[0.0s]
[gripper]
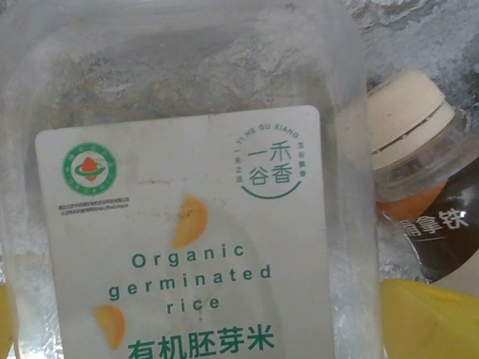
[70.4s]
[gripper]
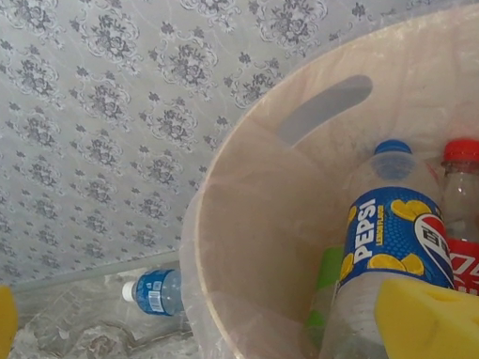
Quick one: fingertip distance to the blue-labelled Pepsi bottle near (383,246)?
5.8 inches away.

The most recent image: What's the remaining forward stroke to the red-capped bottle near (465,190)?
6.8 inches more.

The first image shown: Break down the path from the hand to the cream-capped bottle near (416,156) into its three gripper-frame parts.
Move the gripper 2.5 inches right, 1.1 inches up and 1.0 inches forward.

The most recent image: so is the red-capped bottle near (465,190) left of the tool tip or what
no

